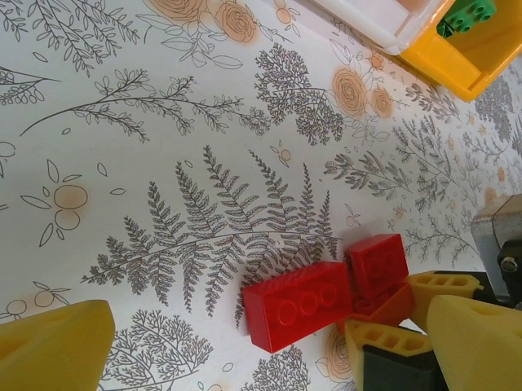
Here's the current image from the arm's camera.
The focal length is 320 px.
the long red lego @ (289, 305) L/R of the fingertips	right
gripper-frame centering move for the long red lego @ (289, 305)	12 mm to the right; 57 mm down
